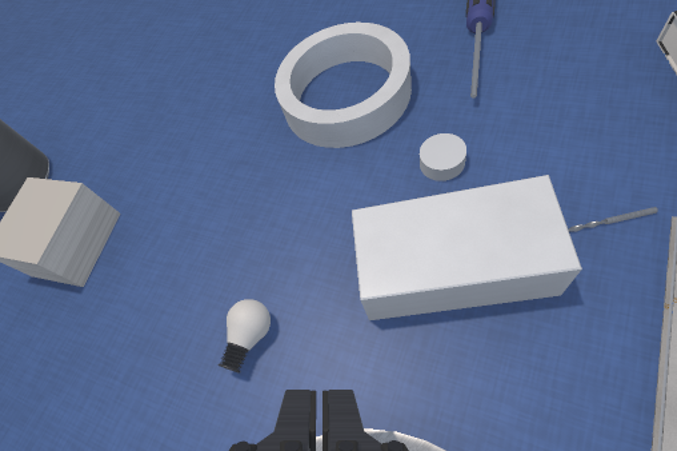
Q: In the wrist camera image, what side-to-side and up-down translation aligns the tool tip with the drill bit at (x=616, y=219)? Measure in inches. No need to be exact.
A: 7 in right; 2 in up
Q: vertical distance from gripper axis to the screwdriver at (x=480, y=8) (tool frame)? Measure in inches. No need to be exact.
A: 7 in up
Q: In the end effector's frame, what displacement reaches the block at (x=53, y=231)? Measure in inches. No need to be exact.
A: 7 in left; 1 in up; 5 in forward
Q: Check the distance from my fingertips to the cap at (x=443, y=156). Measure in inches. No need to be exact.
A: 7 in
